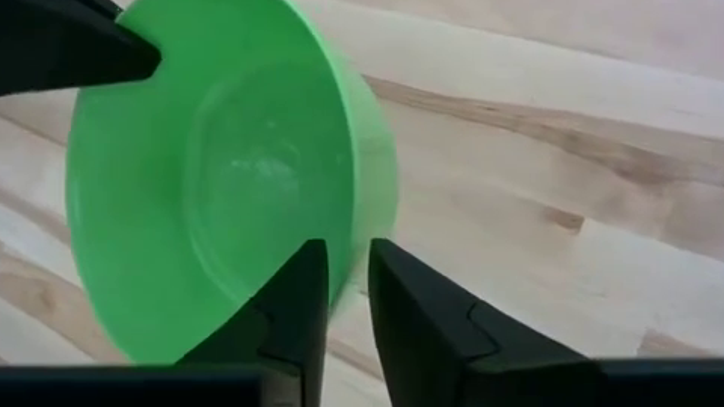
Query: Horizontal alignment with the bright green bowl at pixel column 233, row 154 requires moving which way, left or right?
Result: left
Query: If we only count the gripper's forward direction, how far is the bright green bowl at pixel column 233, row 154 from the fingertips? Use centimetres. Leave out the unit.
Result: 8.4
